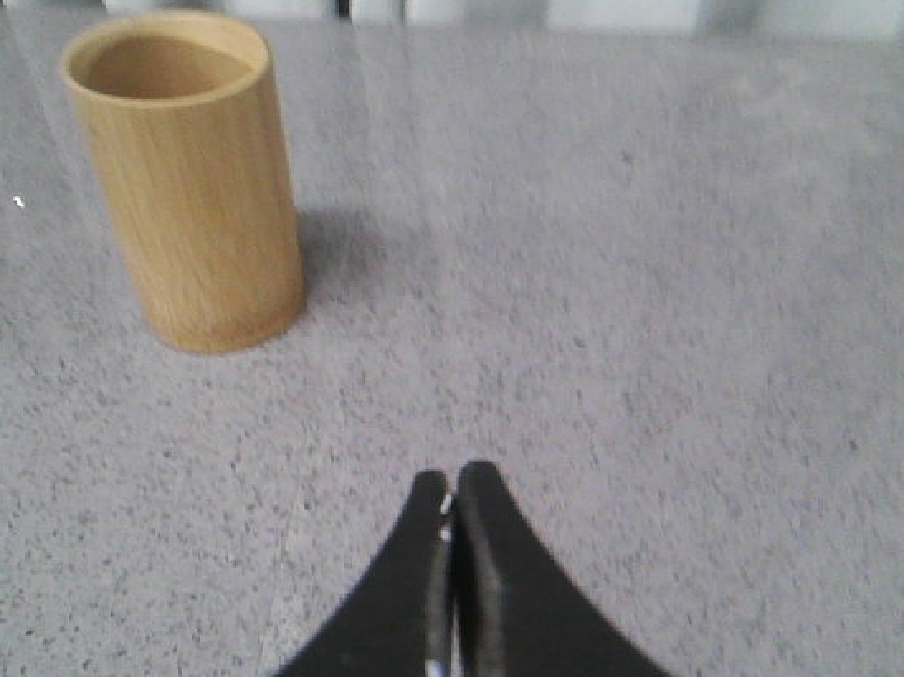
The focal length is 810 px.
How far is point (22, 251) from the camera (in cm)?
43.5
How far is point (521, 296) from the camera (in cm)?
42.1
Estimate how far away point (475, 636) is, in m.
0.09
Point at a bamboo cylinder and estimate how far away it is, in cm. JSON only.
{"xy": [200, 106], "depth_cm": 30.5}
